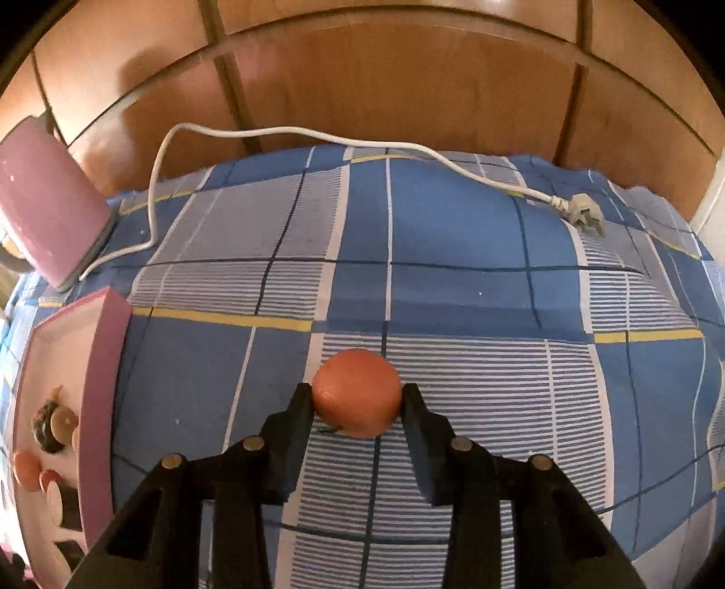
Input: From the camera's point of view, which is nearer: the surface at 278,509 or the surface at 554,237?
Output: surface at 278,509
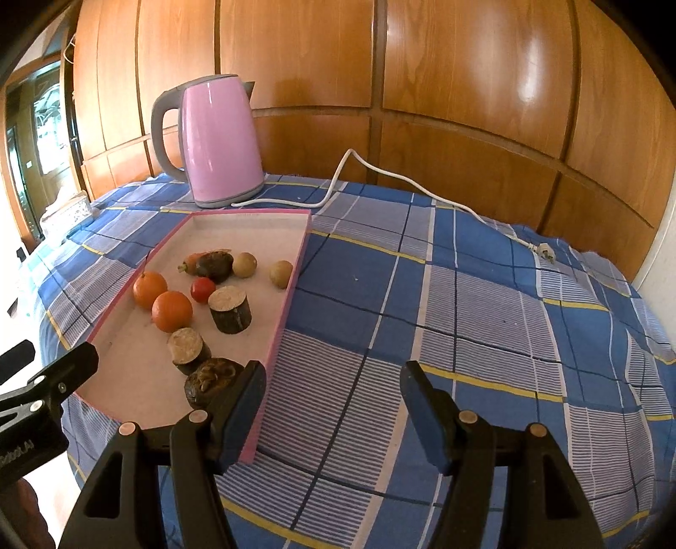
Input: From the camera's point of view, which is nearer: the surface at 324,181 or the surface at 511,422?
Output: surface at 511,422
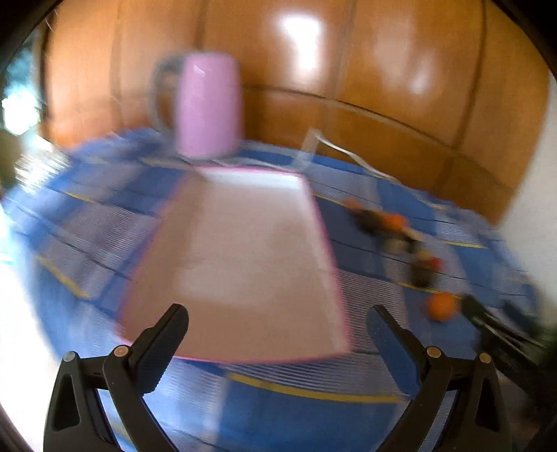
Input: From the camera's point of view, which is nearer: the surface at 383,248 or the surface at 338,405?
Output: surface at 338,405
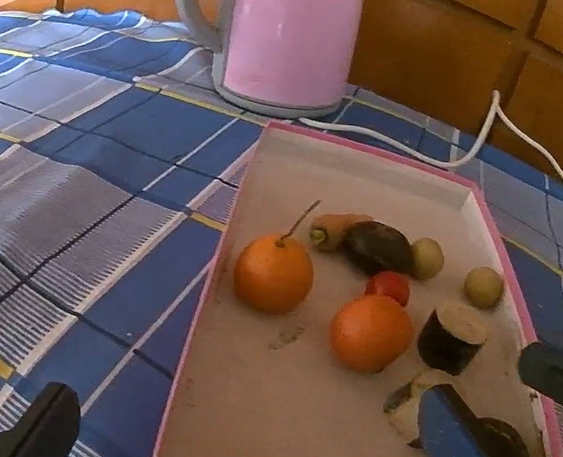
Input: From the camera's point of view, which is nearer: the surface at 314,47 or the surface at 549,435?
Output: surface at 549,435
